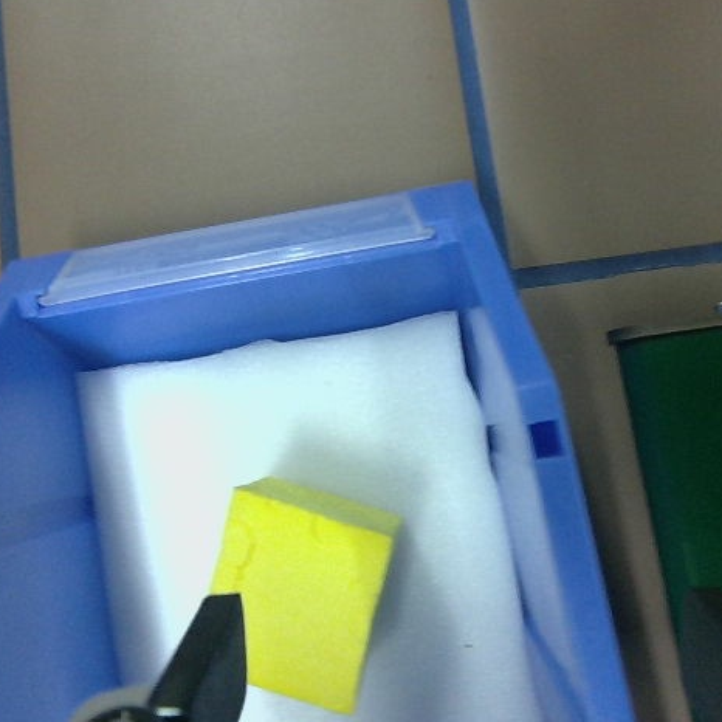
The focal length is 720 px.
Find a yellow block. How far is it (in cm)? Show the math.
Position in the image: (307, 552)
Opposite edges: (216, 572), (374, 611)
Apparent size = sqrt((374 - 216)^2 + (611 - 572)^2) = 163 px
True size ≈ 5.7 cm
Distance from the camera = focal length * true size / apparent size = 720 * 5.7 / 163 = 25.2 cm
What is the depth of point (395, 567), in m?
0.304
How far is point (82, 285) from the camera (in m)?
0.281
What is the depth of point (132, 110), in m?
0.358
